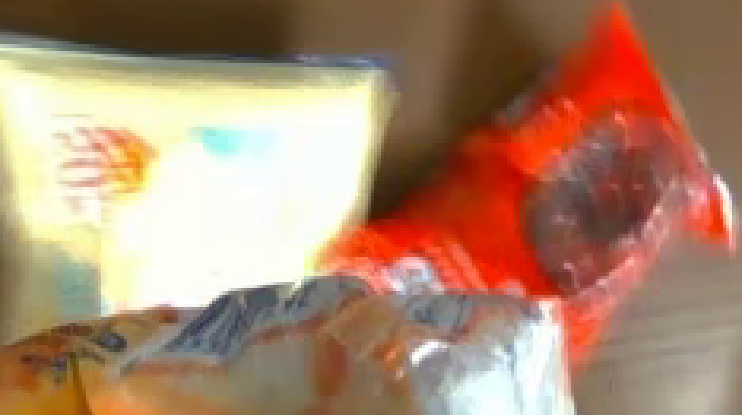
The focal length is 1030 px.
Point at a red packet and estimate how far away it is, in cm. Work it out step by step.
Location: (578, 178)
Opposite edges: (469, 134), (614, 302)
Apparent size = √((614 - 469)² + (302 - 134)²) = 222 px
Real size ≈ 8.7 cm
Depth = focal length × real size / apparent size = 1030 × 8.7 / 222 = 40.4 cm
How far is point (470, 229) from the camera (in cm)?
38.3
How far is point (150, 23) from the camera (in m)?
0.367
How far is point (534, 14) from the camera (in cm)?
42.5
